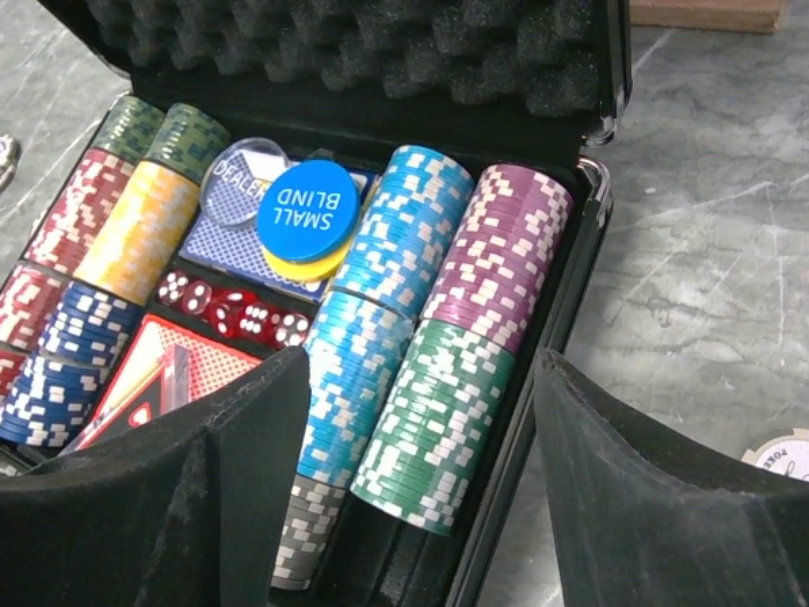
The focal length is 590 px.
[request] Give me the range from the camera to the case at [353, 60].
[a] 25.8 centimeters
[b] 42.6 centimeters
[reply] a
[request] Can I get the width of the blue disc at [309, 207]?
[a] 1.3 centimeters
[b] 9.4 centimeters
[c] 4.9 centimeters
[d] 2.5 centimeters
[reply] c
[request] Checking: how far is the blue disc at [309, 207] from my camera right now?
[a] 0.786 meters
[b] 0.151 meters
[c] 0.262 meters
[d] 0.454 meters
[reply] c
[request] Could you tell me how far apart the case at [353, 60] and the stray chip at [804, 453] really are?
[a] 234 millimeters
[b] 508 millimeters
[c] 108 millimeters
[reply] a
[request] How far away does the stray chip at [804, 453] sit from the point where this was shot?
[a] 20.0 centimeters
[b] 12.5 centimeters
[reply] a
